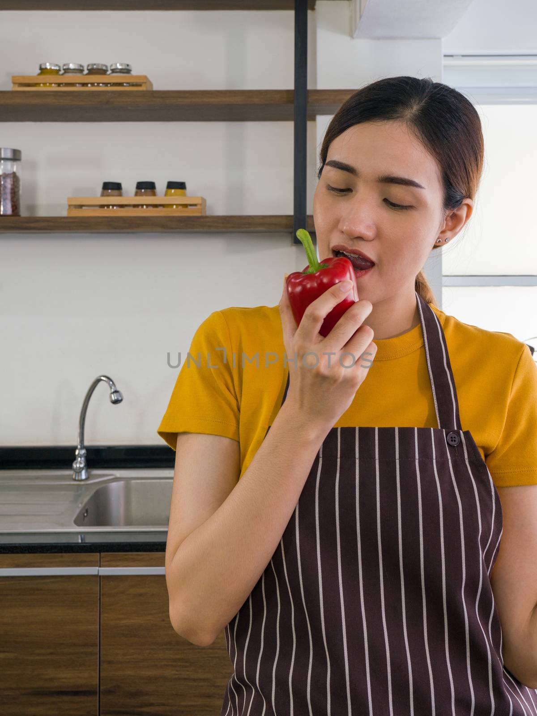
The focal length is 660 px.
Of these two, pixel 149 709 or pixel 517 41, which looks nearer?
pixel 149 709

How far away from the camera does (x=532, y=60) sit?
7.43ft

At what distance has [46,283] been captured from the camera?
2264 millimetres

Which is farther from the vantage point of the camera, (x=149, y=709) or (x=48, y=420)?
(x=48, y=420)

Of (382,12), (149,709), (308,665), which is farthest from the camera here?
(382,12)

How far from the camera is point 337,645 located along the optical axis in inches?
30.3

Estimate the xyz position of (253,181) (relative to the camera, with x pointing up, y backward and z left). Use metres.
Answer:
(0.60, -2.25, 0.05)

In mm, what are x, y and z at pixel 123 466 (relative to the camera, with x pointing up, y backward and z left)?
(-369, -2234, 491)

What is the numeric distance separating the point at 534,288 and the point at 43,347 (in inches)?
68.1

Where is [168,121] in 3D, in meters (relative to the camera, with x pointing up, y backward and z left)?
(0.80, -2.22, 0.34)

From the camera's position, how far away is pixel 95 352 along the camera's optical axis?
2.29m

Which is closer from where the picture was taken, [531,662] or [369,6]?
[531,662]

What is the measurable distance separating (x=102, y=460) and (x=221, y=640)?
2.78ft

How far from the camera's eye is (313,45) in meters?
2.21

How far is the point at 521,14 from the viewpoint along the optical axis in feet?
7.23

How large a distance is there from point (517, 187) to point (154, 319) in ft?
4.38

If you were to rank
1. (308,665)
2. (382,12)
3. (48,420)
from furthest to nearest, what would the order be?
1. (48,420)
2. (382,12)
3. (308,665)

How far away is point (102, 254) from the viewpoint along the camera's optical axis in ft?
7.40

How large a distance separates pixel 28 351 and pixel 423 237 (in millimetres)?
1752

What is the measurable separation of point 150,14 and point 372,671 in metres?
2.15

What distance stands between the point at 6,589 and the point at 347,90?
1.70 metres

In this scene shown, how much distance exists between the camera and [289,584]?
80 cm

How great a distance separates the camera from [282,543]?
81 centimetres
